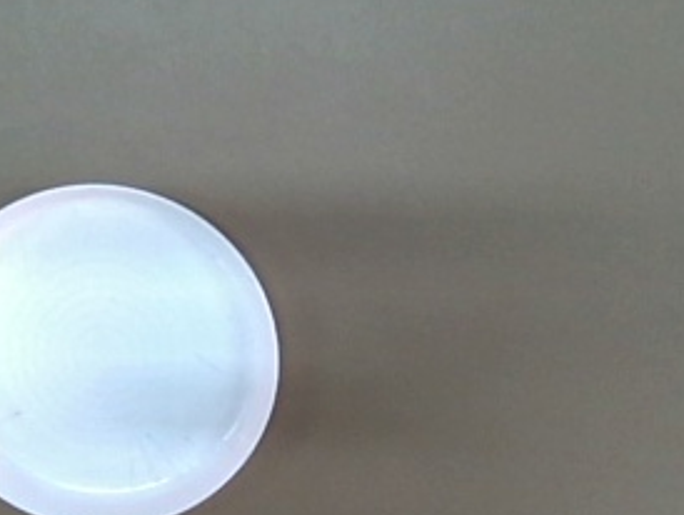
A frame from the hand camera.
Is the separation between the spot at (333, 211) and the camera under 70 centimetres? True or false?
True.
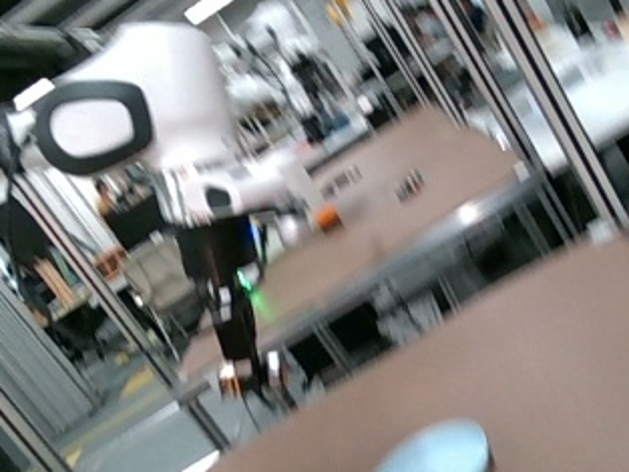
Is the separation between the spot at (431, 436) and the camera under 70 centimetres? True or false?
False.
